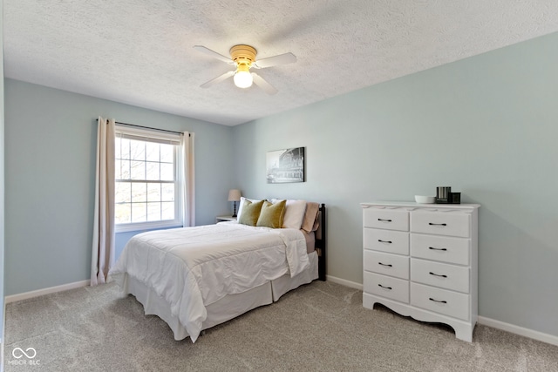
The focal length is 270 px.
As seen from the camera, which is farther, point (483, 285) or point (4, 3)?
point (483, 285)

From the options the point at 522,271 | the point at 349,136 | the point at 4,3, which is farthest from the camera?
the point at 349,136

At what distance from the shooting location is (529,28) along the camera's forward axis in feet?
6.69

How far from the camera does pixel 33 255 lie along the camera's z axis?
3.01 meters

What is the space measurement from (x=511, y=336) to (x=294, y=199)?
102 inches

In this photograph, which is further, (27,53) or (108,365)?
(27,53)

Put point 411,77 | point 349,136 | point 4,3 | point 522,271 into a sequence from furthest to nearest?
point 349,136 > point 411,77 > point 522,271 > point 4,3

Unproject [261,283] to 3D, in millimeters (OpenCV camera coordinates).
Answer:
(-169, 973, 2650)

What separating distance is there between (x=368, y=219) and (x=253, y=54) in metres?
1.91

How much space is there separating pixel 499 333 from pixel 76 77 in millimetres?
4745

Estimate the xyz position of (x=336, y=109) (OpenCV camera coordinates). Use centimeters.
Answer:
(76, -100, 346)

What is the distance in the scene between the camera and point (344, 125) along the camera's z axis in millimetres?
3396

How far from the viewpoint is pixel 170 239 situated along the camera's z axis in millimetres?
2705

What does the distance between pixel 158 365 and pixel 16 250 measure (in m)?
2.33

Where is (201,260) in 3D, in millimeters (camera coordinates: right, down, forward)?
(-650, 632, 2240)

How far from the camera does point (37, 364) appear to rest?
188cm

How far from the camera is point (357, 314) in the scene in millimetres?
2594

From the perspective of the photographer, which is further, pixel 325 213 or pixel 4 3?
pixel 325 213

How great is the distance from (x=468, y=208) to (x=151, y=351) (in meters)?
2.71

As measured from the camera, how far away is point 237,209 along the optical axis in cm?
500

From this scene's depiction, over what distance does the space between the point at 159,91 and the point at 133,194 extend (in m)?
1.56

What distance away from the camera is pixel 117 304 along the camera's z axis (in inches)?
110

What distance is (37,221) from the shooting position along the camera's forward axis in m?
3.04
